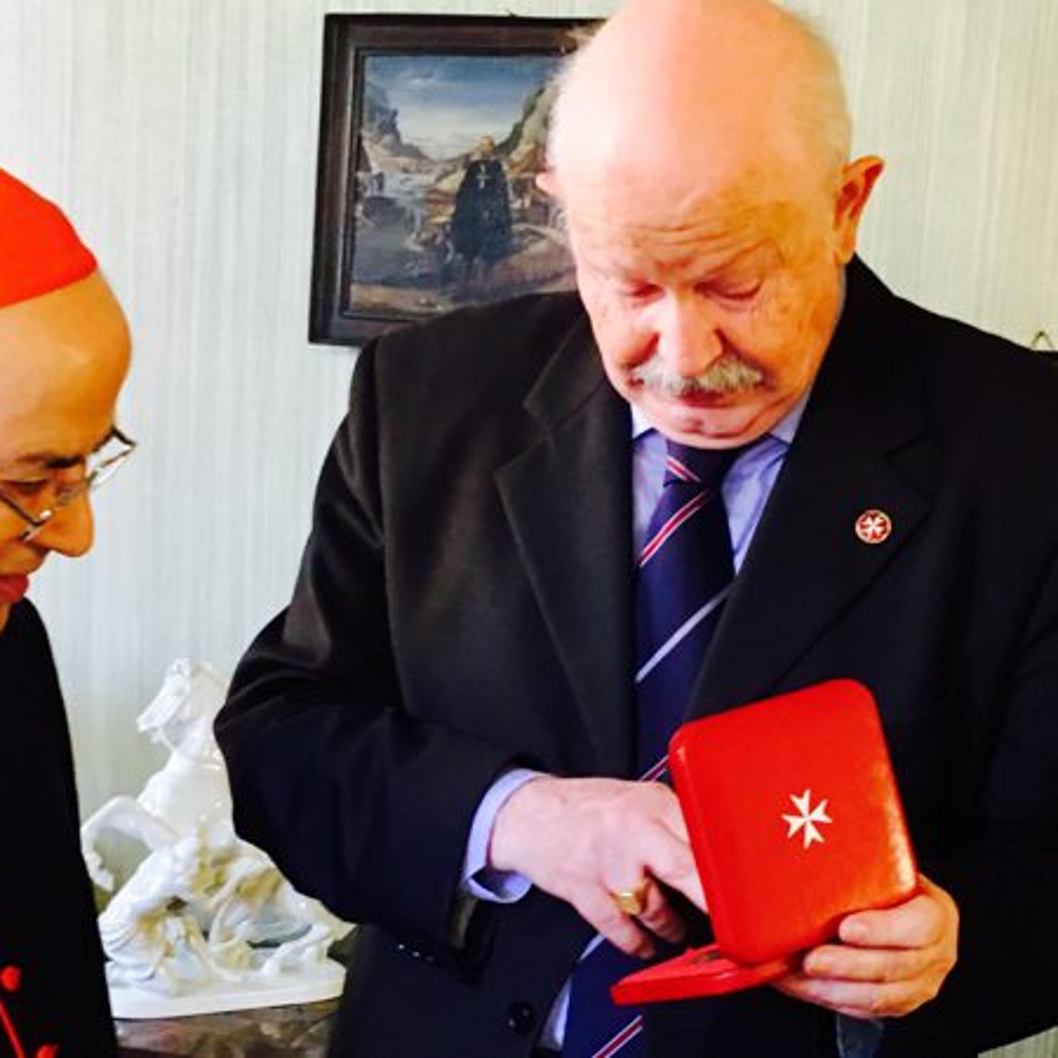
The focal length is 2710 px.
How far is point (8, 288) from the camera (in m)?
1.148
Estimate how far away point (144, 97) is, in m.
2.502
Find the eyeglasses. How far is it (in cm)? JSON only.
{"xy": [10, 501], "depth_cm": 116.8}
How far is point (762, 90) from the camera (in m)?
1.311
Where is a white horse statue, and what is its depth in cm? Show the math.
Pixel: (198, 882)
Opposite edges: (165, 675), (236, 1009)
Size in pixels = √((236 - 165)² + (1009 - 675)²) = 341 px
Real size ≈ 27.9 cm
Depth = focal length × real size / size in pixels = 2710 × 27.9 / 341 = 221.7 cm
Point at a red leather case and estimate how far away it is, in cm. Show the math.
Pixel: (781, 835)
Opposite edges: (708, 993), (852, 682)
Size in pixels = √((852 - 708)² + (993 - 682)²) = 343 px
Real size ≈ 14.9 cm
Depth = focal length × real size / size in pixels = 2710 × 14.9 / 343 = 117.7 cm
